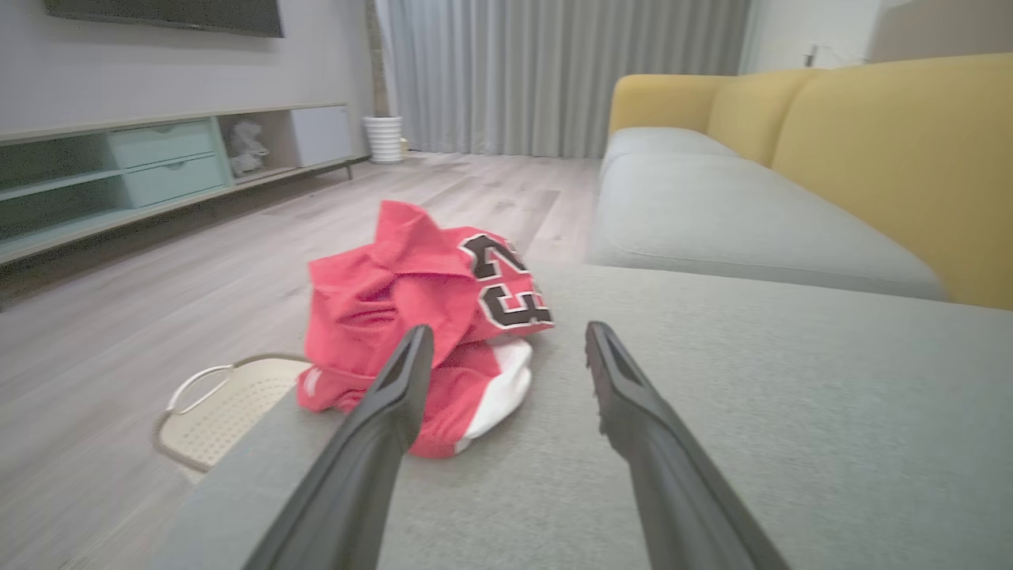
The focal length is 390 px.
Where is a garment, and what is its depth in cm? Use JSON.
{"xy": [438, 278], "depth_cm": 27.7}
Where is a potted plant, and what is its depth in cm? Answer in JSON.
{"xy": [381, 123], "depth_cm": 319.7}
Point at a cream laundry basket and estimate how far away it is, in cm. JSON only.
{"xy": [199, 430], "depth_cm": 62.3}
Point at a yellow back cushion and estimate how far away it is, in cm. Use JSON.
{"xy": [895, 145], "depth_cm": 78.9}
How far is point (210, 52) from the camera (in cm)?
199.8
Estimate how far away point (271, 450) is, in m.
0.27
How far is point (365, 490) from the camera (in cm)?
6.5
